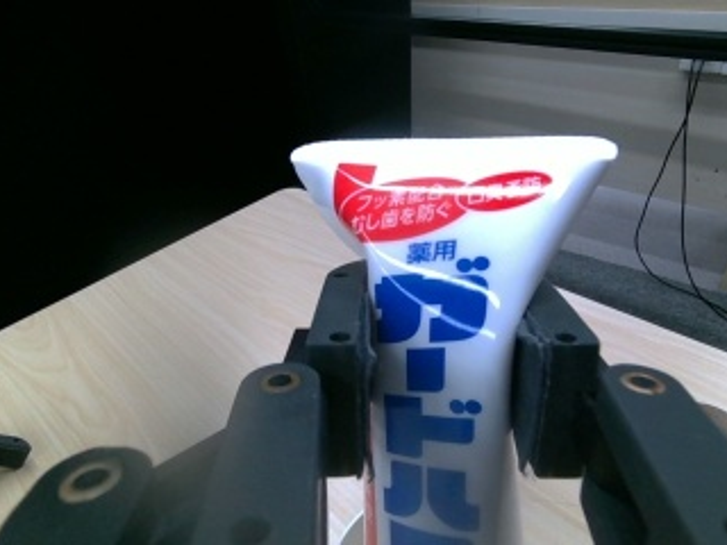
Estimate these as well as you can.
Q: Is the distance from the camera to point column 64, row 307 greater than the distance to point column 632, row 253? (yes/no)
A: No.
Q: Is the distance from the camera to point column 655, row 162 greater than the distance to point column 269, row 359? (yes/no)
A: Yes.
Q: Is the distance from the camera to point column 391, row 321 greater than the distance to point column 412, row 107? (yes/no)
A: No.
